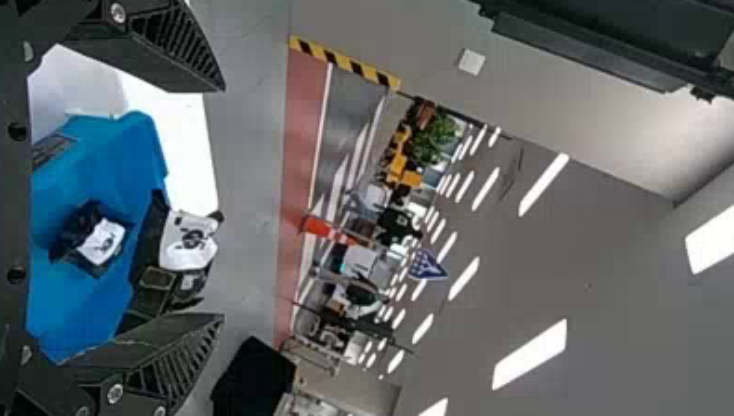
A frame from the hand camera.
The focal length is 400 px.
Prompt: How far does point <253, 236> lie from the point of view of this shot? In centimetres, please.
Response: About 369.9 cm.

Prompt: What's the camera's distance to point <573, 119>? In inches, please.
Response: About 91.6 in.

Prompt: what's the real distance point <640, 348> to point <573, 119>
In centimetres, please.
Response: About 139.4 cm.

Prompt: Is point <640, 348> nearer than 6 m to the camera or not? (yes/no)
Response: Yes.

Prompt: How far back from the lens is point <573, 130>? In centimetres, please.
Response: About 237.1 cm.

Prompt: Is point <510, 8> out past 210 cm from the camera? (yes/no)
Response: No.

